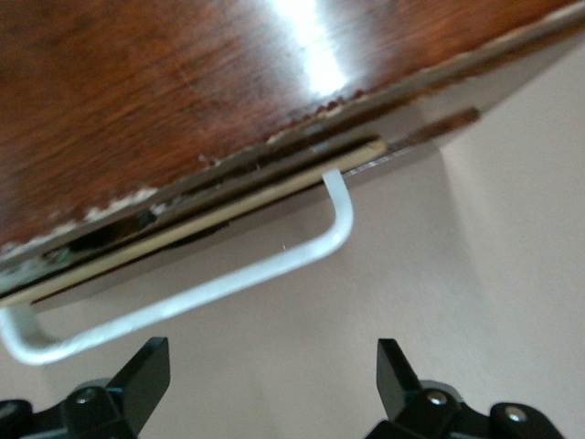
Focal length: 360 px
lateral move to align with the handle:
Left by 10.9 centimeters
gripper-frame up/down to the handle:
Up by 0.8 centimeters
